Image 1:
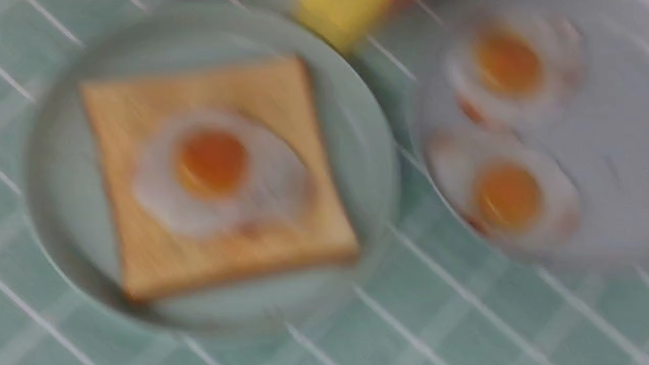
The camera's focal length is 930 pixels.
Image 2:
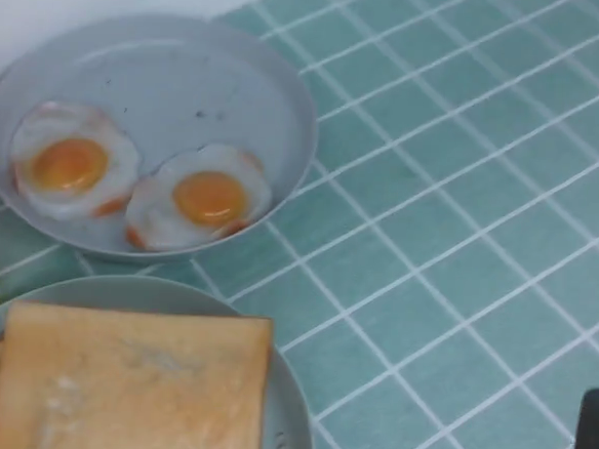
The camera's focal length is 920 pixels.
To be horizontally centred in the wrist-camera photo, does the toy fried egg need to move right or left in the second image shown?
right

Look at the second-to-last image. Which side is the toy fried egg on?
left

